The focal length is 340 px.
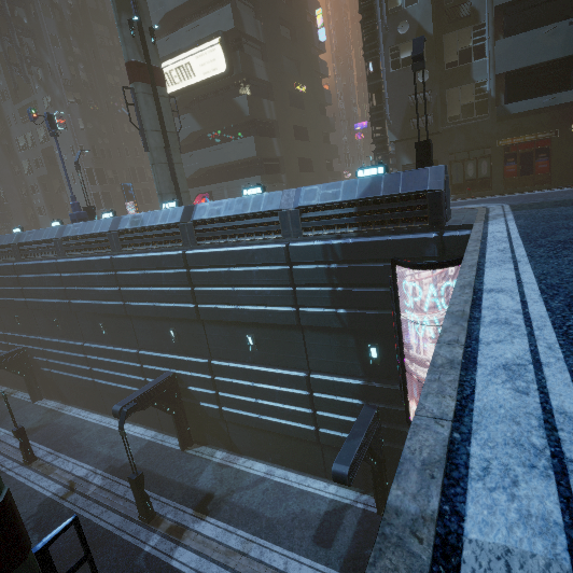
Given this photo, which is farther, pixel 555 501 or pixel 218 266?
pixel 218 266

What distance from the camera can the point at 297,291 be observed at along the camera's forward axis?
14587 millimetres

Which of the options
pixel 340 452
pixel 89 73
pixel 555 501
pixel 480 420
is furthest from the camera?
pixel 89 73

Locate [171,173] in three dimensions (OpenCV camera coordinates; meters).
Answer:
(-6.95, -6.95, 21.30)

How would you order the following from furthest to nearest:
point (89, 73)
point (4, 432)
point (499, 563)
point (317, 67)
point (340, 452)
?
point (89, 73) > point (317, 67) > point (4, 432) > point (340, 452) > point (499, 563)

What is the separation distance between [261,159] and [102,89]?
3149 cm

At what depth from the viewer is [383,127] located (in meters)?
22.7

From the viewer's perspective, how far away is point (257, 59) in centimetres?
2685

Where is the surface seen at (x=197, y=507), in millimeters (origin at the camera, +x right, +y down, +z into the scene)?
(-4198, 10591, 17467)

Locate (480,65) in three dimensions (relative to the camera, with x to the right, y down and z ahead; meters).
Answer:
(11.23, -12.79, 18.56)

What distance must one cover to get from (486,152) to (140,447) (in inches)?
1104

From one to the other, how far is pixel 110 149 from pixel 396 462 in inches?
1982

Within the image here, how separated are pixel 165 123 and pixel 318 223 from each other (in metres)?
13.3

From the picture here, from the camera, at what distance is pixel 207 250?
653 inches

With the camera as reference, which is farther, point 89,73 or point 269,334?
point 89,73

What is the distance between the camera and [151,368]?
2193 centimetres

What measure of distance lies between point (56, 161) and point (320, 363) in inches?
1959

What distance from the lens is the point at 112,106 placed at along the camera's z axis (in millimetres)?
45886

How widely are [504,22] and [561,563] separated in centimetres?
2196

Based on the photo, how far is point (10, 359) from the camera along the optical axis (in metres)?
29.6

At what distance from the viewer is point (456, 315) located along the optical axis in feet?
14.0

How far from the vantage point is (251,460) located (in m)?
19.7

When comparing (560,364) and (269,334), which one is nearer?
(560,364)
